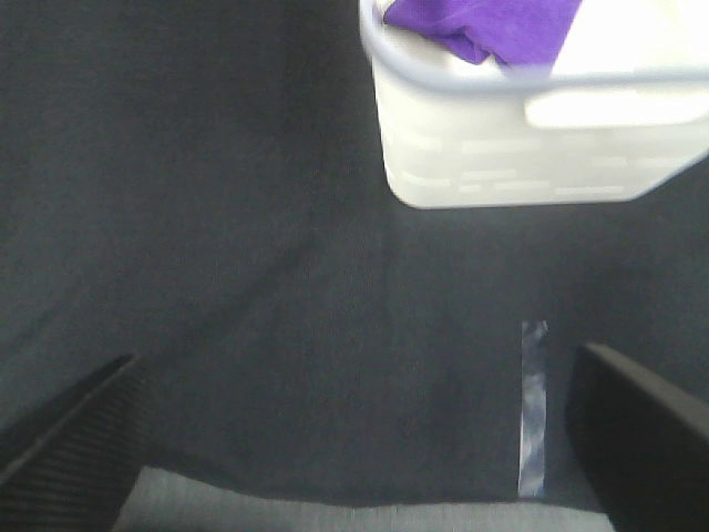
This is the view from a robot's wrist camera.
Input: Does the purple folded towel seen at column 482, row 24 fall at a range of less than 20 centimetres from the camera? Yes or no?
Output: no
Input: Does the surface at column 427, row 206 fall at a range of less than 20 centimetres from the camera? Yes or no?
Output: no
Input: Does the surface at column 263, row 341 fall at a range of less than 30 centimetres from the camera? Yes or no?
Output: no
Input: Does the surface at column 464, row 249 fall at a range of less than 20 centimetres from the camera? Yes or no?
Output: no
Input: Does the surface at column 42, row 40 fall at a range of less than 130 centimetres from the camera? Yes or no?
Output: yes
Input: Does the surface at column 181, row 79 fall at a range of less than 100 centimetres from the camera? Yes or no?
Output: yes
